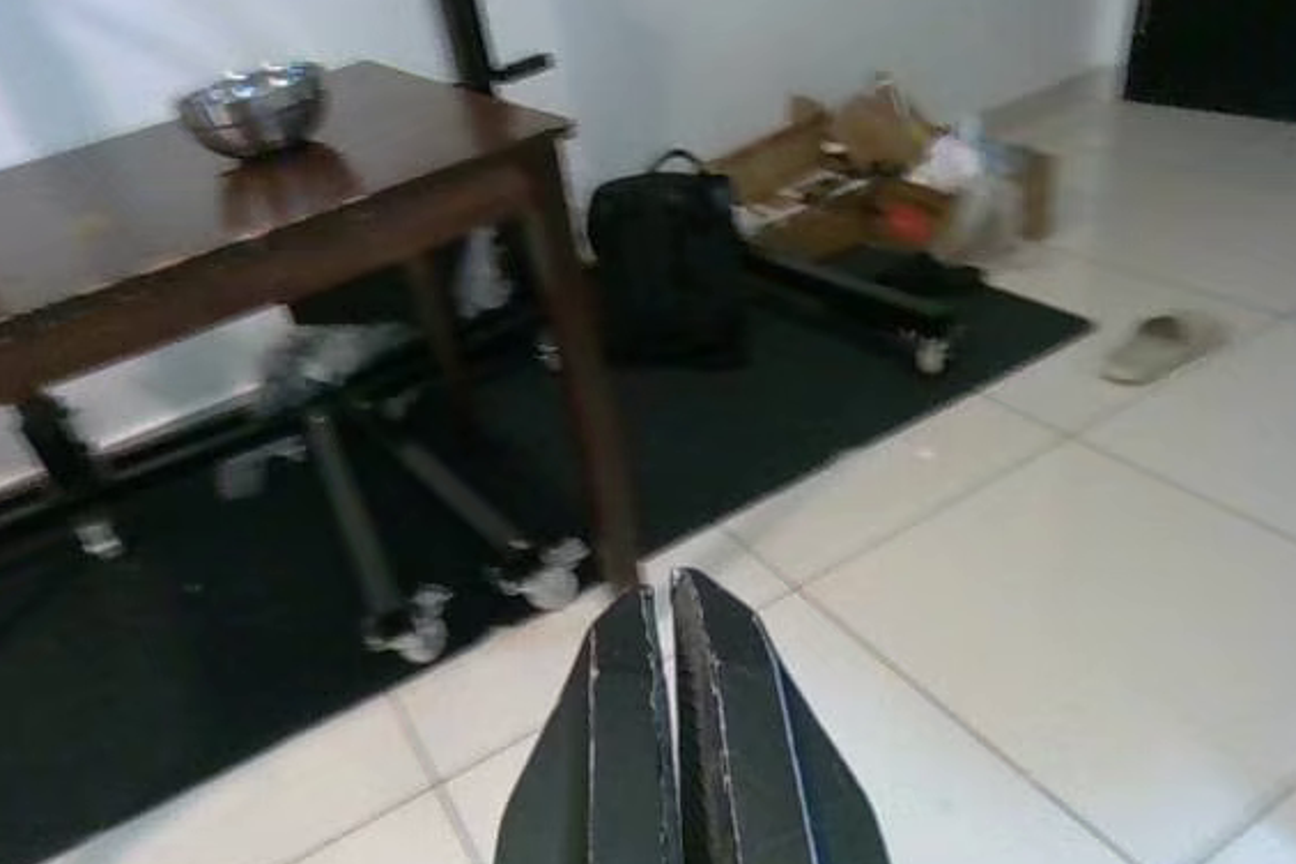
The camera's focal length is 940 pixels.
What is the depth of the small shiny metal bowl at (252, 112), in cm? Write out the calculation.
Real size ≈ 13.3 cm
Endpoints: (188, 130), (323, 94)
Apparent size = sqrt((323 - 188)^2 + (130 - 94)^2) = 140 px
Distance = focal length * real size / apparent size = 940 * 13.3 / 140 = 89.3 cm
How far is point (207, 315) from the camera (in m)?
0.742
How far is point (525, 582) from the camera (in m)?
1.149
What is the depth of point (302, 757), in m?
1.084
